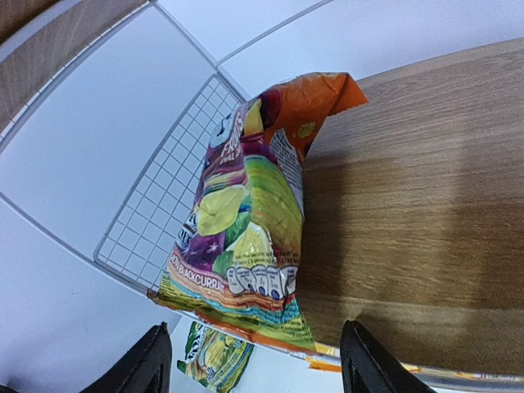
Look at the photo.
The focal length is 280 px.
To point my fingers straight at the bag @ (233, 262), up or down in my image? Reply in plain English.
It has to go up to point at the bag @ (233, 262).
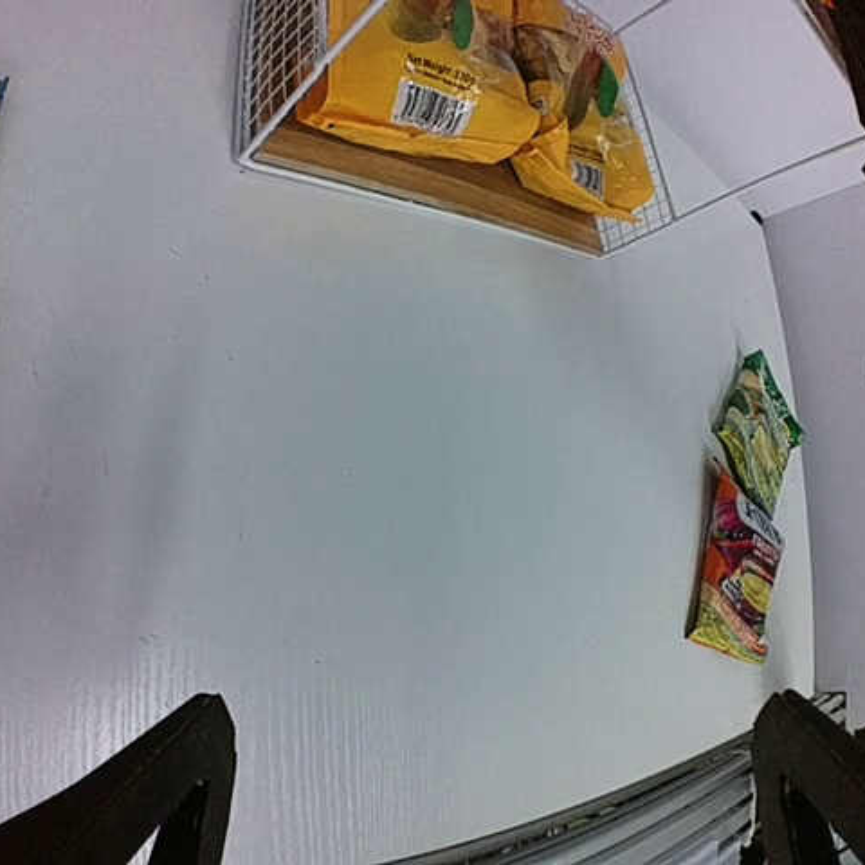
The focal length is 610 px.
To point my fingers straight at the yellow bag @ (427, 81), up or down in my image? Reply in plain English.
It has to go up to point at the yellow bag @ (427, 81).
